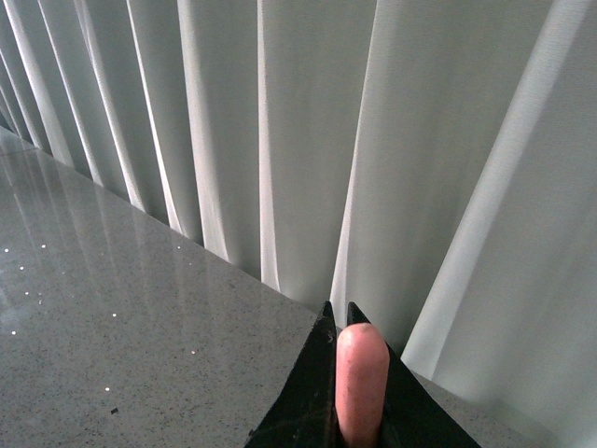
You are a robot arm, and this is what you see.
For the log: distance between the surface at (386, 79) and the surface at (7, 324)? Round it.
60 cm

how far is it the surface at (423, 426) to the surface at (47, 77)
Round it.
109 cm

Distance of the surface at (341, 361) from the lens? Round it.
7 cm

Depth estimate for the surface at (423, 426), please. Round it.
6 cm

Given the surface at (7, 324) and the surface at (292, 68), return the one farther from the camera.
the surface at (7, 324)

